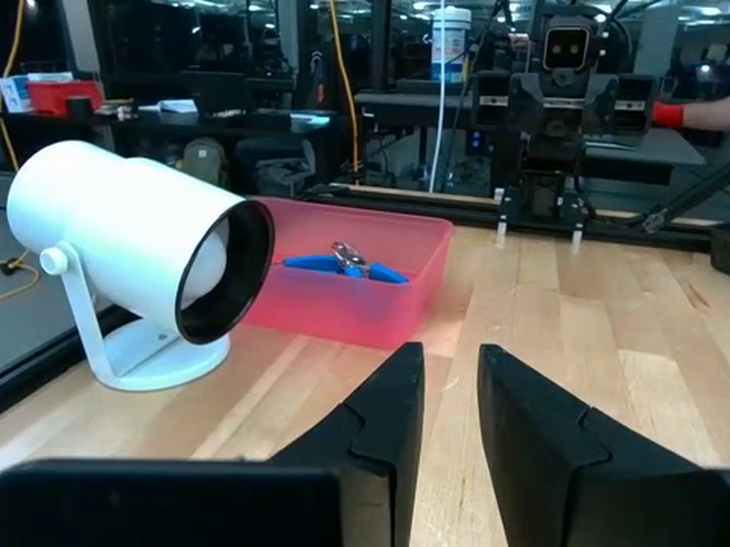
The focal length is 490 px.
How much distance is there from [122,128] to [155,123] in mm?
163

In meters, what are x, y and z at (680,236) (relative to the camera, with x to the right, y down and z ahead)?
(0.446, -0.053, 0.661)

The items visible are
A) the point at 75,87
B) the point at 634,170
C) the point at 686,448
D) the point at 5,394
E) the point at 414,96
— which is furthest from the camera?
the point at 75,87

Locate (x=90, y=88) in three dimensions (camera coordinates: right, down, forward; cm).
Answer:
(-121.6, -82.3, 227.8)

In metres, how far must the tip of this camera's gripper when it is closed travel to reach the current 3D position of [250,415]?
0.27

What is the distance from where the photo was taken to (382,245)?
57.9 centimetres

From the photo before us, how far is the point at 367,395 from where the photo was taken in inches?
3.04

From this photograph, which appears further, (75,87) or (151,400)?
(75,87)

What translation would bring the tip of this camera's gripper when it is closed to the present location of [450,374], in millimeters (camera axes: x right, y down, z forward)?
(52, 61, 285)

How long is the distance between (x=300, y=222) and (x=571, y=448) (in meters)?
0.56

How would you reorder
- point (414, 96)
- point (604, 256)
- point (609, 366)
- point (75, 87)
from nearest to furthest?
point (609, 366)
point (604, 256)
point (414, 96)
point (75, 87)

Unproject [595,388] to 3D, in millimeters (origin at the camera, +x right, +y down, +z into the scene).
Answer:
(182, 91, 375)

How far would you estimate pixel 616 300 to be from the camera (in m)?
0.52

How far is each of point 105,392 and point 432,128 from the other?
3.191 feet

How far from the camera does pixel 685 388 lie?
1.225 ft

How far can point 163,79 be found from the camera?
2.53m

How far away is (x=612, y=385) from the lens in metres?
0.38

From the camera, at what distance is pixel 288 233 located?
61.9 cm

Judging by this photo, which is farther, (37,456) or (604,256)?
(604,256)

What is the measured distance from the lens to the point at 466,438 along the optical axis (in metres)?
0.33

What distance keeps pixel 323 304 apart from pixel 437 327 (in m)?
0.11

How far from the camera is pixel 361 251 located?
59.1cm

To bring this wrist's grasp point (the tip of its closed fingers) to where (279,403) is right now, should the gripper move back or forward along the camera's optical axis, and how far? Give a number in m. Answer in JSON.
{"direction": "forward", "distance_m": 0.254}

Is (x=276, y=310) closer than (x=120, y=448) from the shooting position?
No

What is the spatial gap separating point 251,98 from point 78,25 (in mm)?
1316

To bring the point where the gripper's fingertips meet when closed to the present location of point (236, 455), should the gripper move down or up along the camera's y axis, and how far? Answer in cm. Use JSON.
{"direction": "down", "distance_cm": 9.4}

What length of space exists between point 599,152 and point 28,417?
1063 mm
